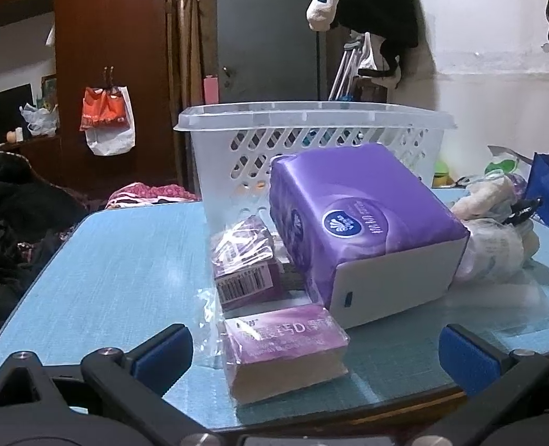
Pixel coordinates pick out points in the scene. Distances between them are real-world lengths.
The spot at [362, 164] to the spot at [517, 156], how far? 959 millimeters
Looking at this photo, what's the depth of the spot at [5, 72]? 2461 millimeters
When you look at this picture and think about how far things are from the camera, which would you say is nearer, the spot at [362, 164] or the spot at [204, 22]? The spot at [362, 164]
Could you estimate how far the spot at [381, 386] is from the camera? 200 millimeters
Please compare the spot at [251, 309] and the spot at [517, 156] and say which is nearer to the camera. The spot at [251, 309]
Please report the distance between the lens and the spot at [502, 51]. 963 millimeters
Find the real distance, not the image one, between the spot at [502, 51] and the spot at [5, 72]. 3320 millimeters
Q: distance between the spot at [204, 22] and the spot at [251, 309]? 2898 millimeters
